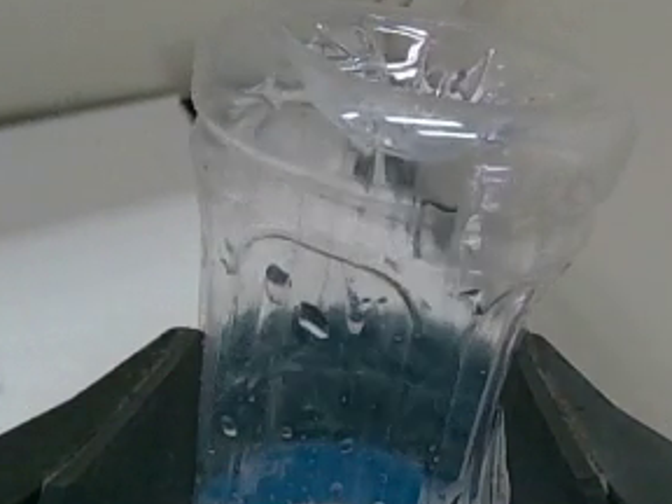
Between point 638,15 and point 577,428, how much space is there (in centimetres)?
55.0

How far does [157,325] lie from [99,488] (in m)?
0.49

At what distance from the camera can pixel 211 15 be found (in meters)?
0.62

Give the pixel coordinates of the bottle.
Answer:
(369, 311)

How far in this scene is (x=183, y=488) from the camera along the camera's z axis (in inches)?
4.88

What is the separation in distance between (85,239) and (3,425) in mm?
133

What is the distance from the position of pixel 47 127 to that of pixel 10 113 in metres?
0.03

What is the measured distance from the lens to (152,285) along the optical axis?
58.4cm

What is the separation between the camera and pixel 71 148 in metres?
0.62

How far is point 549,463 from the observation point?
9.4 cm

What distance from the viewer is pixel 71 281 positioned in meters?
0.56

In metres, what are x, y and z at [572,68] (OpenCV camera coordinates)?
(0.166, -0.128, 0.633)

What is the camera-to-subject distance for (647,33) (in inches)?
23.18

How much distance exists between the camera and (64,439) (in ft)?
0.32

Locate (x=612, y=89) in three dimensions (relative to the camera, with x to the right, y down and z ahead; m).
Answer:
(0.191, -0.112, 0.622)
